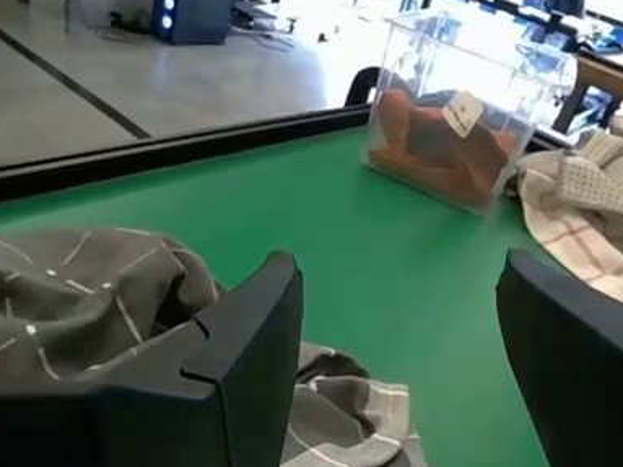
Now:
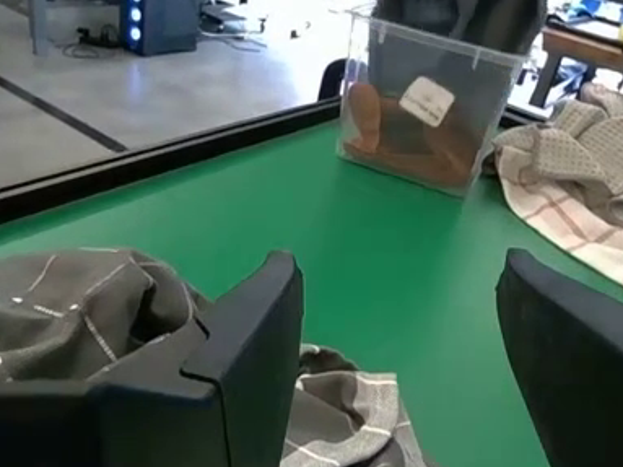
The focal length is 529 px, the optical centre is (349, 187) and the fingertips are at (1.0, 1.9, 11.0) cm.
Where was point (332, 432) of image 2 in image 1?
[343, 436]
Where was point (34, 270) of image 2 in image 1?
[69, 245]
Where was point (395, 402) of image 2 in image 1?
[406, 413]
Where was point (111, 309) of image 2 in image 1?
[141, 291]
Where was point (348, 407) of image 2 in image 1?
[360, 414]
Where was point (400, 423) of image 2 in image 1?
[410, 436]
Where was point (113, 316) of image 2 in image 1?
[142, 298]
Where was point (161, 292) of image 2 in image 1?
[189, 279]
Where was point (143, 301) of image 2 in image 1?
[172, 287]
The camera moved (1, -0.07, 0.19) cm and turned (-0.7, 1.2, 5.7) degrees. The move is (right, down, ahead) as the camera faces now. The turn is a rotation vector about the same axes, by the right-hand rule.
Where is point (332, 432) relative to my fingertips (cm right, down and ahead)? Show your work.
Same point in image 1: (343, 436)
Lens distortion: small
Corrected for the turn = (343, 436) rotated by (0.7, -1.2, -5.7) degrees = (356, 428)
Shift in x = 356 - 332 = 24 px
Pixels from centre = 356 - 349 = 7 px
Depth = (focal length * move right - pixels from centre * move ahead) / shift = (529 * 1 - 7 * 0.19) / 24 = (529 - 1.33) / 24 = 527.67 / 24 = 22.0 cm
Right of the camera = (x - centre x) * depth / focal length = (332 - 349) * 22.0 / 529 = -0.7 cm
Down from the camera = (y - centre y) * depth / focal length = (432 - 187) * 22.0 / 529 = 10.2 cm
Offset = (right, down, depth) - fingertips = (-0.7, 10.2, 22.0) - (1.0, 1.9, 11.0) = (-1.7, 8.3, 11.0) cm
Would the fingertips close on that exact spot? no
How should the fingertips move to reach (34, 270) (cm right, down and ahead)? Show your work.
Same point in image 1: (69, 245)
Lens distortion: small
Corrected for the turn = (69, 245) rotated by (0.7, -1.2, -5.7) degrees = (62, 267)
Shift in x = 62 - 34 = 28 px
Pixels from centre = 62 - 349 = -287 px
Depth = (focal length * move right - pixels from centre * move ahead) / shift = (529 * 1 - (-287) * 0.19) / 28 = (529 - (-54.53)) / 28 = 583.53 / 28 = 20.8 cm
Right of the camera ~ -12.5 cm
Down from the camera ~ 3.3 cm
Offset = (right, down, depth) - fingertips = (-12.5, 3.3, 20.8) - (1.0, 1.9, 11.0) = (-13.5, 1.4, 9.8) cm
Would the fingertips close on that exact spot? no
